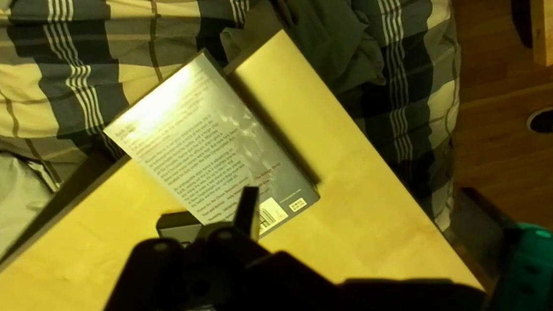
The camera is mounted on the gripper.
what depth is the surface at (x=429, y=25) at
A rough figure will do. Say it as you would aloud. -> seven hundred five millimetres
Give me the direct distance from the surface at (x=143, y=42) to the surface at (x=387, y=18). A rough figure will do. Say it as you would aloud. -> four hundred forty-nine millimetres
Is the surface at (x=509, y=62) in front of the surface at (x=190, y=119), as seen from the camera? -> nope
Quick one: depth of the surface at (x=187, y=112)? A rough figure will do. Say it as you would aloud. -> two hundred ninety-five millimetres
Which is closer: the surface at (x=387, y=18), the surface at (x=229, y=157)? -> the surface at (x=229, y=157)
What's the straight distance from the surface at (x=187, y=112) over to the surface at (x=229, y=157)? A rough figure will do. Say it as you would aloud. -> fifty-three millimetres
depth from camera for the surface at (x=143, y=42)
A rough figure will do. Say it as you would aloud. -> six hundred forty-eight millimetres
Give the 3D distance separating the surface at (x=190, y=119) and the surface at (x=429, y=25). A rough figure will do. Say it as you would aloud. -> five hundred ninety-five millimetres
